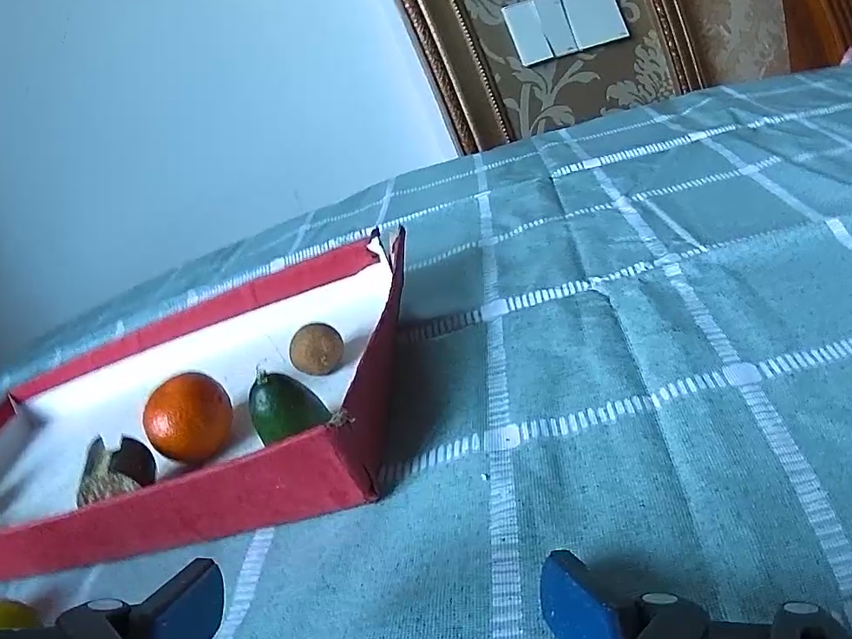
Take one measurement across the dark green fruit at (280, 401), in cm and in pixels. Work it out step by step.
Physical size ≈ 2.5 cm
Edges: (250, 413), (310, 390)
Size in pixels = sqrt((310 - 250)^2 + (413 - 390)^2) = 64 px
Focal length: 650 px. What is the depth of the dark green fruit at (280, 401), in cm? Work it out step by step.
Distance from the camera = focal length * physical size / size in pixels = 650 * 2.5 / 64 = 25.4 cm
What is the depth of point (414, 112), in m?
0.87
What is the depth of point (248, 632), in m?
0.19
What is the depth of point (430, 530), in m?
0.20
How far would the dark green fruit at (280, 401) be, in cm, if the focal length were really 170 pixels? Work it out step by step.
Distance from the camera = focal length * physical size / size in pixels = 170 * 2.5 / 64 = 6.6 cm
